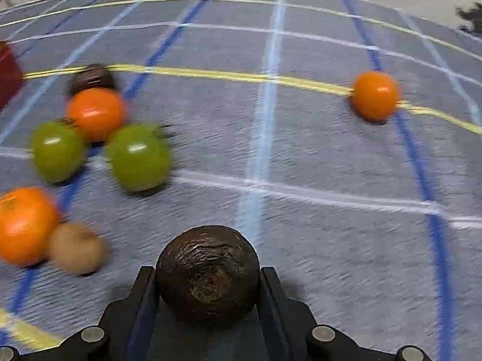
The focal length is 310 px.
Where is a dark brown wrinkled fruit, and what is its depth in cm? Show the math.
Pixel: (207, 276)
Edge pixels: (156, 276), (259, 276)
Apparent span = 259 − 156 = 103 px
Physical span ≈ 3.7 cm
Distance = focal length × physical span ÷ apparent span = 310 × 3.7 ÷ 103 = 11.1 cm
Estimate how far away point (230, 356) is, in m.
0.11
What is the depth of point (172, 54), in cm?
26.4
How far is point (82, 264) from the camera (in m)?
0.13
